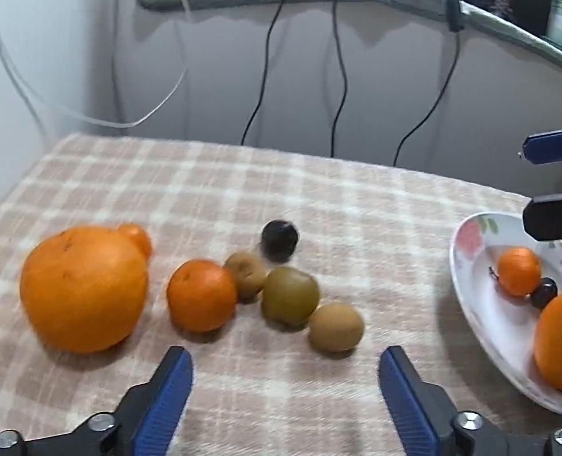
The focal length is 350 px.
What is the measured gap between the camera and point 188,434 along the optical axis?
14.1cm

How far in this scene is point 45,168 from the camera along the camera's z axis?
286 mm

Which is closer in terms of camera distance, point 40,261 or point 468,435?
point 468,435

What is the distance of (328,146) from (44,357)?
47.8 cm

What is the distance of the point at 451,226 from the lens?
290 millimetres

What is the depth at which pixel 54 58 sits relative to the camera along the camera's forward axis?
0.299m

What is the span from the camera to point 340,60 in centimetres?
44.4

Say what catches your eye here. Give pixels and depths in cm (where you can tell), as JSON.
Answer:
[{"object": "dark plum", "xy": [279, 239], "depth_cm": 22.9}, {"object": "tan kiwi", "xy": [334, 326], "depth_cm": 17.6}, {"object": "greenish kiwi", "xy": [289, 297], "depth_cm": 18.8}, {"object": "large orange", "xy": [84, 290], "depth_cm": 14.2}, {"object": "smaller kiwi", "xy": [245, 273], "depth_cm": 20.0}, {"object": "tiny mandarin", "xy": [137, 237]}]

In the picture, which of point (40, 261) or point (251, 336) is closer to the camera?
point (40, 261)

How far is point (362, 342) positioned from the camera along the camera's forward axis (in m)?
0.194

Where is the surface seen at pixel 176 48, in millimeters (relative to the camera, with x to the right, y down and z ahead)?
(-145, -256, 434)

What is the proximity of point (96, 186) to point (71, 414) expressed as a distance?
0.197 metres

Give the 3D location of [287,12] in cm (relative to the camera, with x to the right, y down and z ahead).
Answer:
(0.7, -28.6, 40.3)

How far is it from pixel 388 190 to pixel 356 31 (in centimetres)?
25.2

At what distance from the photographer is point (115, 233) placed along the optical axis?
0.173 m

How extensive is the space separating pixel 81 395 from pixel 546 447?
7.65 inches

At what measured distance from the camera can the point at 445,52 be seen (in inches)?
16.49

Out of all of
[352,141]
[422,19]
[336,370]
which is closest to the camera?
[336,370]
